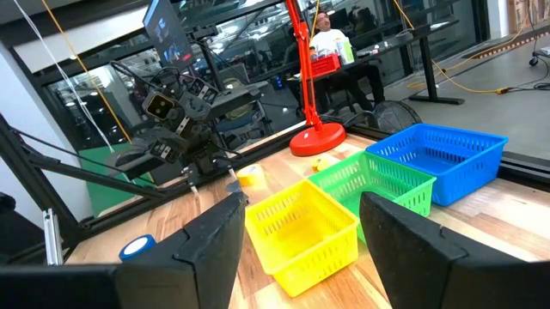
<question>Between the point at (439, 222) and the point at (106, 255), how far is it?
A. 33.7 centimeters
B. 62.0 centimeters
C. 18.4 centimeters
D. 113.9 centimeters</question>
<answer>B</answer>
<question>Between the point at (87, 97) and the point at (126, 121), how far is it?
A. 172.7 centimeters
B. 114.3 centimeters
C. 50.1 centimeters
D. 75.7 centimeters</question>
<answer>C</answer>
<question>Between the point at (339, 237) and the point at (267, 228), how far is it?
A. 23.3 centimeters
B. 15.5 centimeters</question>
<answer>B</answer>
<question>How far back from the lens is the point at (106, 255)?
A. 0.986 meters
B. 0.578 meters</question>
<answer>B</answer>
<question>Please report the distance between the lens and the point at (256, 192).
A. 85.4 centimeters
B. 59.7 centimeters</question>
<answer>B</answer>
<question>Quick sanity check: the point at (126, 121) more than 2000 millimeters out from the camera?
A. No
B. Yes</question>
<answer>B</answer>
